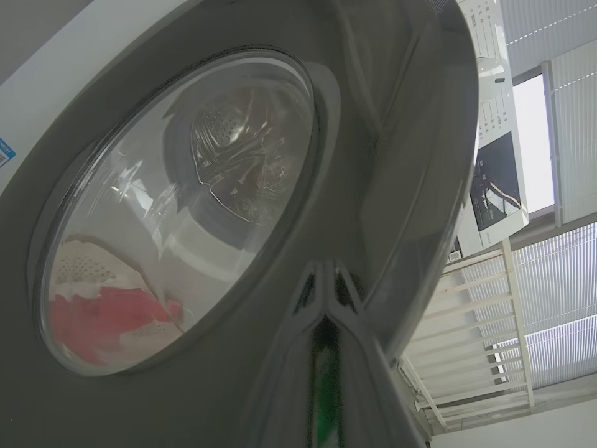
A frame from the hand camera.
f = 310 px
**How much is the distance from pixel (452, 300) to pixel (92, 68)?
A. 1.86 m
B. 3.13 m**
A

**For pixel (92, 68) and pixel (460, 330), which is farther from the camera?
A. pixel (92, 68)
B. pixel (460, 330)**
B

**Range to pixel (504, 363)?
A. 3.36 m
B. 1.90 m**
B

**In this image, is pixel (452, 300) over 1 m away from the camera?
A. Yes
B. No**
A

